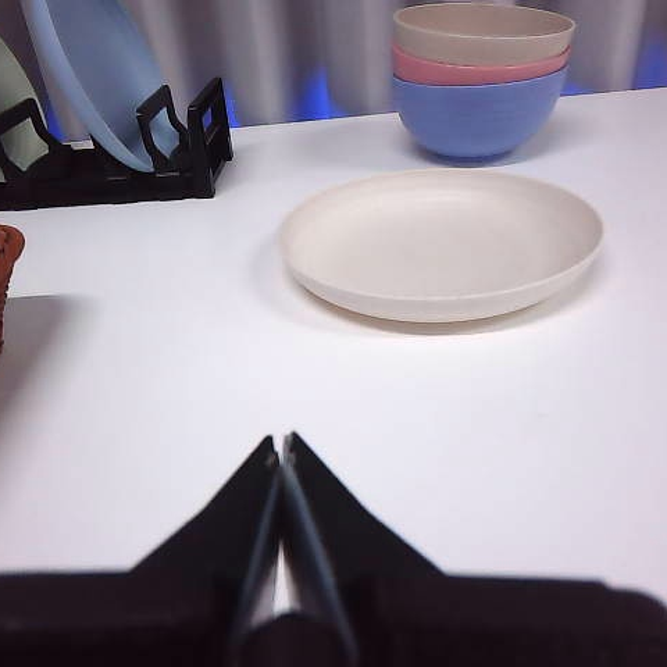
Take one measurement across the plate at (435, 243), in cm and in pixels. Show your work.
True size ≈ 19.1 cm
Opposite edges: (282, 245), (599, 245)
Size in pixels = 599 − 282 = 317 px
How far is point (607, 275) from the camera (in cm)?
39.4
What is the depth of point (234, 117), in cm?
77.3
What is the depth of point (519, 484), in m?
0.261
